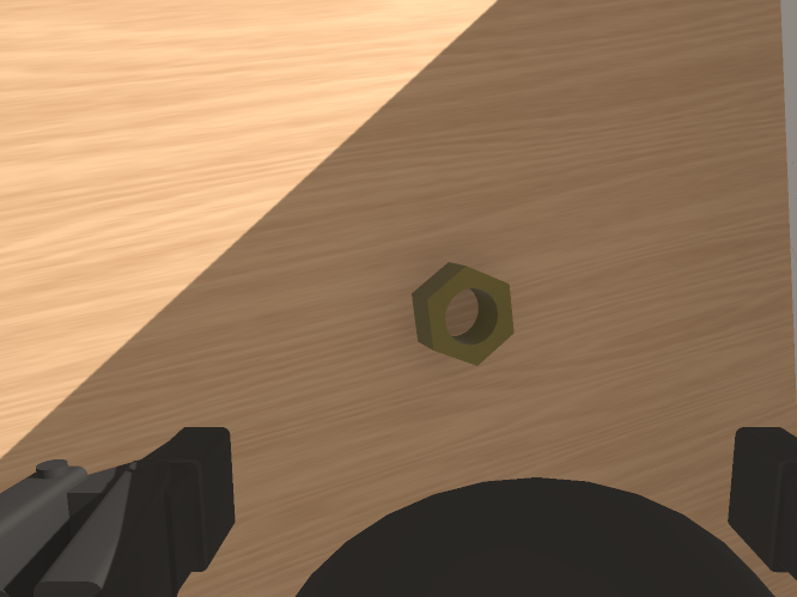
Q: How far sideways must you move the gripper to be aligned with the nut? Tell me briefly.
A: Looks like 14 millimetres right.
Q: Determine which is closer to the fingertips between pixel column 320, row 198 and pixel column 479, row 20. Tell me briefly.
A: closer: pixel column 320, row 198
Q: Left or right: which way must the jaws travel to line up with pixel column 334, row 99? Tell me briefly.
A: Left, judging by the image.
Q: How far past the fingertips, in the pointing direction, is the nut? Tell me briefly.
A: 169 millimetres from the fingertips.
